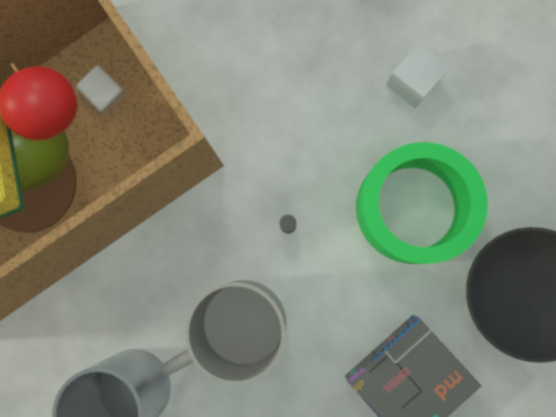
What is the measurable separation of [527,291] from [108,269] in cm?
38.7

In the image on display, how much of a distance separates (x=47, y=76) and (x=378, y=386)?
373 millimetres

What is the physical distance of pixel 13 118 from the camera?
41.6 cm

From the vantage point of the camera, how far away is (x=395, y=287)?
517 mm

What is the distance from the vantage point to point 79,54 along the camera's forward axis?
546mm

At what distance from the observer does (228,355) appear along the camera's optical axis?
510 mm

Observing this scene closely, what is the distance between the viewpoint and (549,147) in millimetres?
526

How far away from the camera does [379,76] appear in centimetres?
53.8

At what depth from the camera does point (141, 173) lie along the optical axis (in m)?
0.41

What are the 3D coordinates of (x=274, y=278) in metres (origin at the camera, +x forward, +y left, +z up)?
(0.520, 0.003, -0.066)

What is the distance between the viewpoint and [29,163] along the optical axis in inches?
18.20

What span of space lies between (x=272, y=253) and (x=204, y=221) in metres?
0.07

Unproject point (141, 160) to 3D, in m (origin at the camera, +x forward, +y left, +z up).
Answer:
(0.533, 0.133, 0.047)

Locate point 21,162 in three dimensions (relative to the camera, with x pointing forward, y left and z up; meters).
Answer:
(0.459, 0.218, 0.039)

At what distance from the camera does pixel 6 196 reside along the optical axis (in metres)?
0.40
